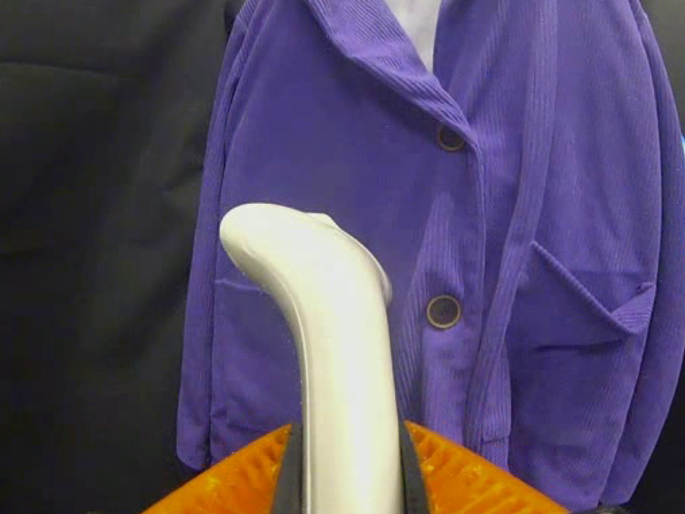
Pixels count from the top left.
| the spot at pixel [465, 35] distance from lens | 10.6 in |
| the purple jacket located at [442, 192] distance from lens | 10.5 in |
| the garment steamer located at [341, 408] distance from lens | 4.6 in |
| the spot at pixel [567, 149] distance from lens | 9.6 in |
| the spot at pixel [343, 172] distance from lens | 11.8 in |
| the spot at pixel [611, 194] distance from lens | 9.5 in |
